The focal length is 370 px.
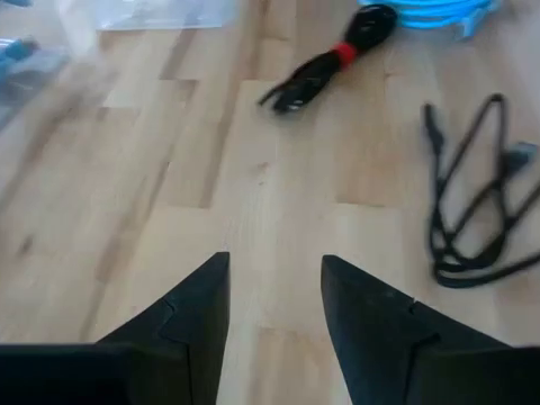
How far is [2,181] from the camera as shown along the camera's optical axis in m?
0.287

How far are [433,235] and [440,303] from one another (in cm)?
4.4

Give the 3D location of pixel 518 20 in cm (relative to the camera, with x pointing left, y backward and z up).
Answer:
(-26.3, -40.6, 19.3)

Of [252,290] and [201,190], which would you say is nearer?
[252,290]

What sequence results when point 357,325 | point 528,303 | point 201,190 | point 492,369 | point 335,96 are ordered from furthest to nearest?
point 335,96
point 201,190
point 528,303
point 357,325
point 492,369

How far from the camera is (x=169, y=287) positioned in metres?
0.227

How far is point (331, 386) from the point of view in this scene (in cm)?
19.2

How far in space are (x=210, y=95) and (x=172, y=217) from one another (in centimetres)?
14.8

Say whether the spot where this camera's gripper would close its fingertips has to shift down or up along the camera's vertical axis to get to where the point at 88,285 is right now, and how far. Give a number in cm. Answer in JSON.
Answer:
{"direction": "down", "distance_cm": 3.4}

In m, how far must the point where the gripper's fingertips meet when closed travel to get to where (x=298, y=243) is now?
0.138

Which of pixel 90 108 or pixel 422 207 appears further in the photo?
pixel 90 108

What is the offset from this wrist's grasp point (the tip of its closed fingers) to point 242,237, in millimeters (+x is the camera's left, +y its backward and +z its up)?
(21, -140, -4)

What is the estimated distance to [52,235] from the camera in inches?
9.92

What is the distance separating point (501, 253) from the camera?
231 millimetres

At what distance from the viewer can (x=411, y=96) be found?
13.36 inches

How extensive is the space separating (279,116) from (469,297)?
20.3 cm

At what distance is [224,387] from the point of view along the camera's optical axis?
0.190 m

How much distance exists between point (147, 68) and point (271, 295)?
0.293m

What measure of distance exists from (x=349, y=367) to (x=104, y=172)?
0.266 m

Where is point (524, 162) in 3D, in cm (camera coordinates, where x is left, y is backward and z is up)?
(-18.1, -27.2, 2.9)

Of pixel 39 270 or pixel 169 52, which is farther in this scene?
pixel 169 52

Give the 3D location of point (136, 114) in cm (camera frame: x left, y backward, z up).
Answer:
(12.7, -33.7, 8.4)

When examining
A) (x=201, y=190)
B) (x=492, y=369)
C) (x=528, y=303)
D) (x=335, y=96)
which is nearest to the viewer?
(x=492, y=369)

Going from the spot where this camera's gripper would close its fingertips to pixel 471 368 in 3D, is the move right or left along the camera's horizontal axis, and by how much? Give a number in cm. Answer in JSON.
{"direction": "right", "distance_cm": 2.4}

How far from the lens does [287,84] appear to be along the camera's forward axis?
1.071ft

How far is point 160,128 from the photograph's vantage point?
324 mm

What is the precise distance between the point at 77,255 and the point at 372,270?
0.198m
